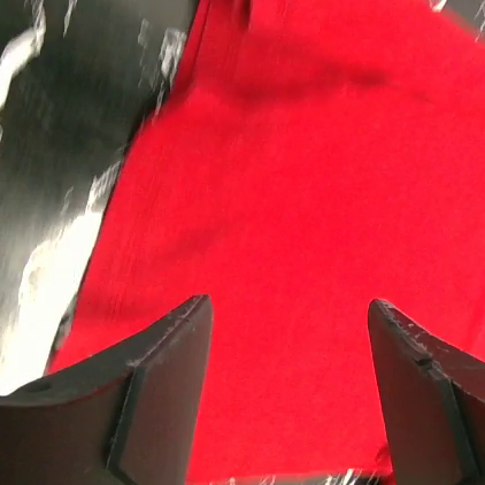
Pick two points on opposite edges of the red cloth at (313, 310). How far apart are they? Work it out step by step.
Physical span: about 39.9 cm
Opposite edges: (251, 477), (428, 6)
Span in the image = sqrt((428 - 251)^2 + (477 - 6)^2) = 503 px
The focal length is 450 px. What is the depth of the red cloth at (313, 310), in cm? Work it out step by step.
Distance from the camera = focal length * physical span / span in the image = 450 * 39.9 / 503 = 35.7 cm
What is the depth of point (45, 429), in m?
0.053
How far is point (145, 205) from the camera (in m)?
0.260
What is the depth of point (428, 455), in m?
0.086
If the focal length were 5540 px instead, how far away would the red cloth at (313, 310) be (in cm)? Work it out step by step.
Distance from the camera = focal length * physical span / span in the image = 5540 * 39.9 / 503 = 439.5 cm
